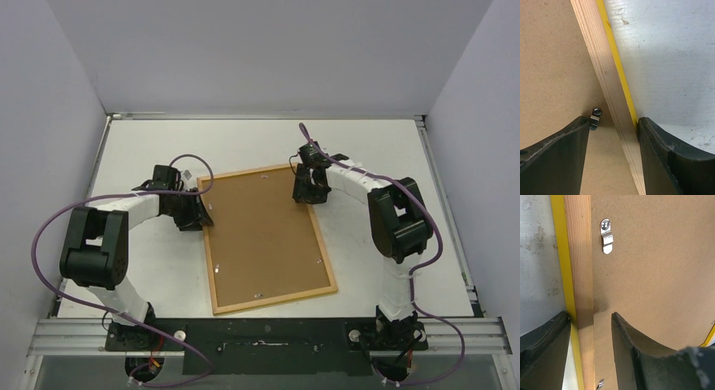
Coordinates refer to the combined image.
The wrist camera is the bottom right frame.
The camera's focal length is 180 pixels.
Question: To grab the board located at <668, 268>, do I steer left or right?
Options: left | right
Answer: right

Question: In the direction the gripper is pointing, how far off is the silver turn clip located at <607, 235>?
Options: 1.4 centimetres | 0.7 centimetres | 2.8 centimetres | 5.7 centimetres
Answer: 2.8 centimetres

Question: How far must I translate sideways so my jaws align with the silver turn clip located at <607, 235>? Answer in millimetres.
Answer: 13 millimetres right.

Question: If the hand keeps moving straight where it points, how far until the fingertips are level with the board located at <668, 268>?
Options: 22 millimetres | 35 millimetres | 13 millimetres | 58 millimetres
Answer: 58 millimetres

